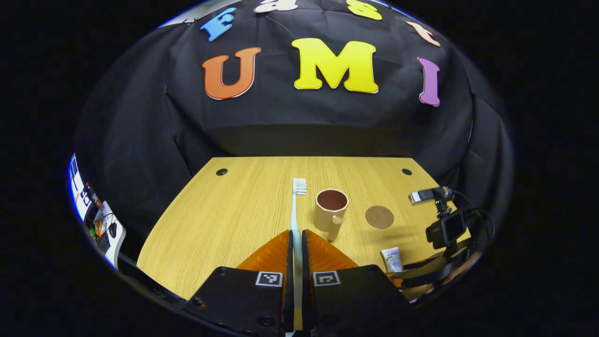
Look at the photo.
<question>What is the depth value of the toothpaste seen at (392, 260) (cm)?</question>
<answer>25.3 cm</answer>
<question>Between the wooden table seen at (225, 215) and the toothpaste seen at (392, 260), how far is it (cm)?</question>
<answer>48.3 cm</answer>
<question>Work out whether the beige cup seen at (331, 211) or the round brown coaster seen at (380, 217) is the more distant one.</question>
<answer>The round brown coaster</answer>
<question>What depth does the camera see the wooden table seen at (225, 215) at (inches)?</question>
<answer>15.5 in</answer>
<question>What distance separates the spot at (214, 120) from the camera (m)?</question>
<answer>0.586 m</answer>
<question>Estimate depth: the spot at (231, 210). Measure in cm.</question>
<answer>41.4 cm</answer>
